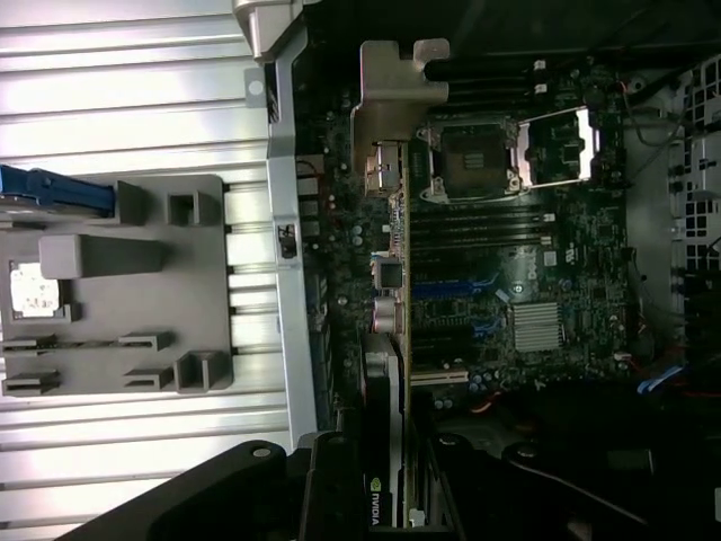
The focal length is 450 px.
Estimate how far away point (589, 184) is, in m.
0.415
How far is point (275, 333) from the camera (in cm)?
43.8
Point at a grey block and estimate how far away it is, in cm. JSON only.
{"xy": [69, 256], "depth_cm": 28.4}
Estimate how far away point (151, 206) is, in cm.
42.4
